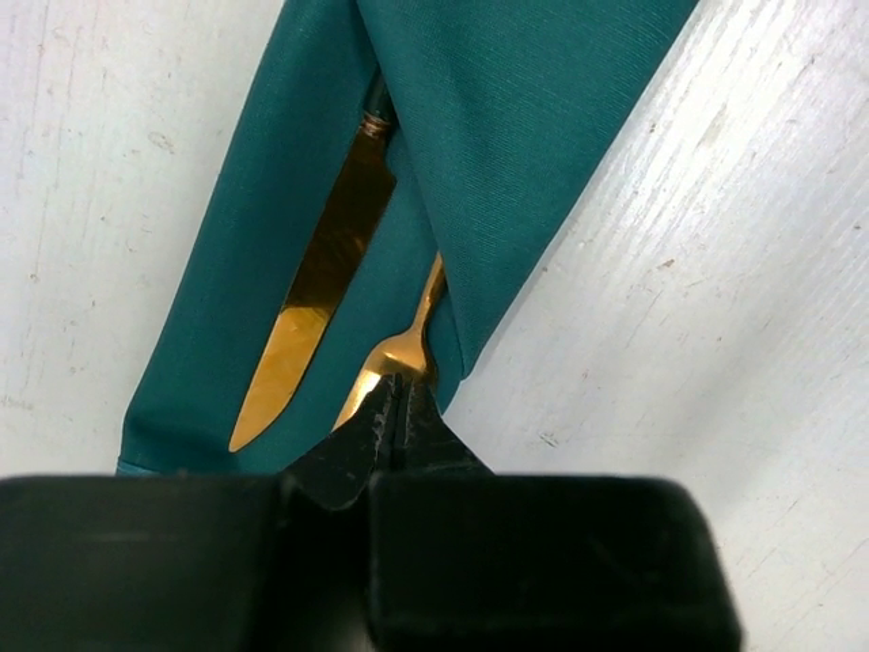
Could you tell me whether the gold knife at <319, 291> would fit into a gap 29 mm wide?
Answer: Yep.
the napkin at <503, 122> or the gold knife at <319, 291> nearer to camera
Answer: The napkin.
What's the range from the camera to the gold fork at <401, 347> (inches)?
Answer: 6.4 in.
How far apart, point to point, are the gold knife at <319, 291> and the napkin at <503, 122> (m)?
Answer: 0.071 m.
